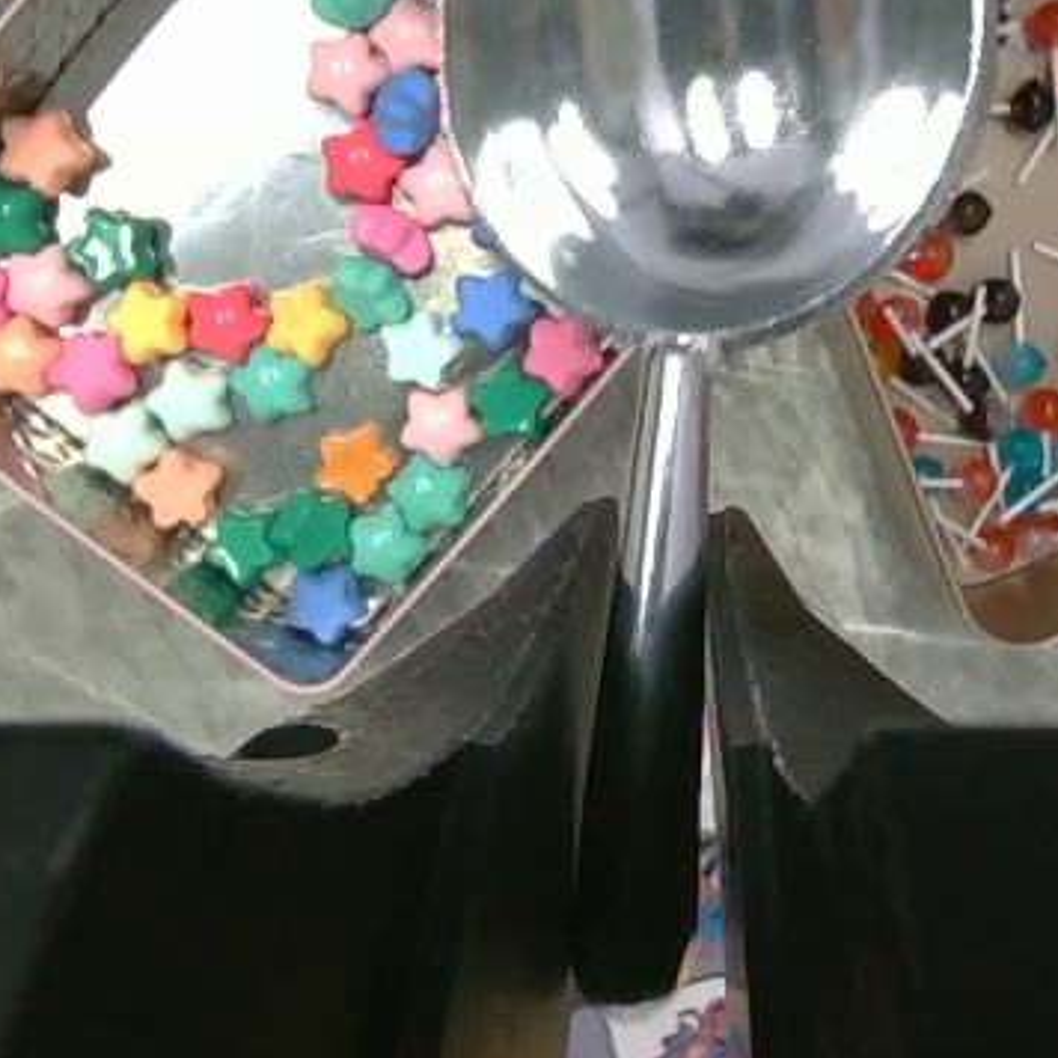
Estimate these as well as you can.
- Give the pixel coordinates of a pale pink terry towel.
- No pale pink terry towel in this image.
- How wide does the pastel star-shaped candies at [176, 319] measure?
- 2.2 centimetres.
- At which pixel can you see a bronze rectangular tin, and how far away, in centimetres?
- [206, 84], 33.5 centimetres
